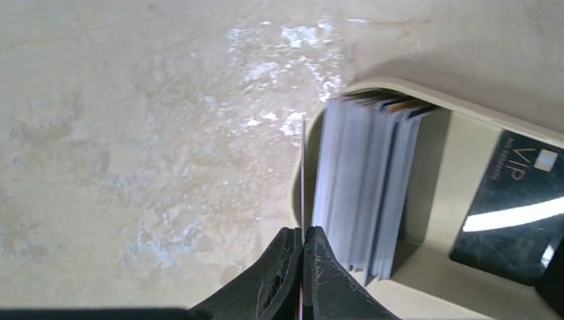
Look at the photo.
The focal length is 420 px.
- Given 3.4 inches, is the spot at pixel (462, 36) nearer the camera than that?
= No.
- Given 31 inches, is the spot at pixel (40, 163) nearer the camera than that?
= Yes.
- Given 6 inches, is the spot at pixel (82, 21) nearer the camera than that?
= No.
- Given 22 inches, is the spot at pixel (54, 284) nearer the camera than that?
= Yes.
- Given 10 inches, is the spot at pixel (333, 199) nearer the camera than that?
= Yes.
- Given 3.9 inches, is the spot at pixel (540, 218) nearer the camera than that?
= No.
- Estimate the distance that separates the spot at pixel (82, 21) and the spot at pixel (462, 36). [inches] Number only.
= 9.1
